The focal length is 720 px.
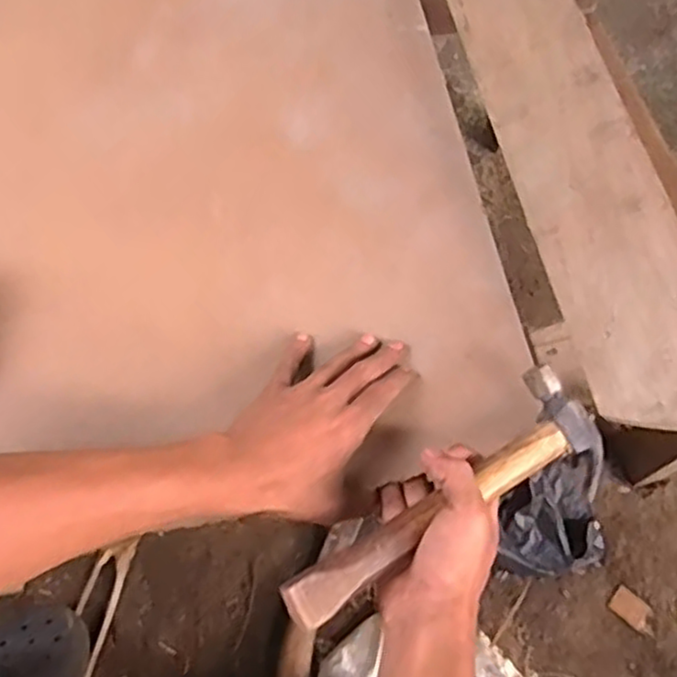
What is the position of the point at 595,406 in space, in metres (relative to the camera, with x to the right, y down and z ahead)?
(0.185, 0.049, 0.515)

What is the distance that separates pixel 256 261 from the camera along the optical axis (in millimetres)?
610

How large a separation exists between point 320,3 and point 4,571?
60.8cm

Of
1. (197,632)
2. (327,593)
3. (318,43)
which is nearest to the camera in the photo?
(327,593)

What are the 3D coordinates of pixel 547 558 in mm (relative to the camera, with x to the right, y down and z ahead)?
(225, 237, 773)

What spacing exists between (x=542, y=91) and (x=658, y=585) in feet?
1.854

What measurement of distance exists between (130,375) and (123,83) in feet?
1.026

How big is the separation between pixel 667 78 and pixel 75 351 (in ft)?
3.421

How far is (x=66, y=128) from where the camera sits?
0.679m

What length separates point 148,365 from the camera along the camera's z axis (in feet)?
1.857

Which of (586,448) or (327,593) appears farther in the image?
(586,448)

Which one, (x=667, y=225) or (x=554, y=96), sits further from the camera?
(x=554, y=96)

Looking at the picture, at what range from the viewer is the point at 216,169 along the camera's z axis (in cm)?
64.5

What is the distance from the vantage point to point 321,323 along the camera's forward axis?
0.590 metres

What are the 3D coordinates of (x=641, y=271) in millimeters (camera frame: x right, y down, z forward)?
(218, -49, 516)

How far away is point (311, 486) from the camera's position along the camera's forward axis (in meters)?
0.469

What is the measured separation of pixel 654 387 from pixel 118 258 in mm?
439

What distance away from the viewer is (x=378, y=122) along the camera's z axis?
2.156 feet

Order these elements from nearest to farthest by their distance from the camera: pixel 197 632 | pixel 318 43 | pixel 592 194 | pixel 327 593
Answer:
pixel 327 593 < pixel 592 194 < pixel 318 43 < pixel 197 632

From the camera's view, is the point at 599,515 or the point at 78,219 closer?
the point at 78,219

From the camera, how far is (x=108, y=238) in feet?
2.052

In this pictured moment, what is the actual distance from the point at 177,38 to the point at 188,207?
0.203 m

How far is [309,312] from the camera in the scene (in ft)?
1.948
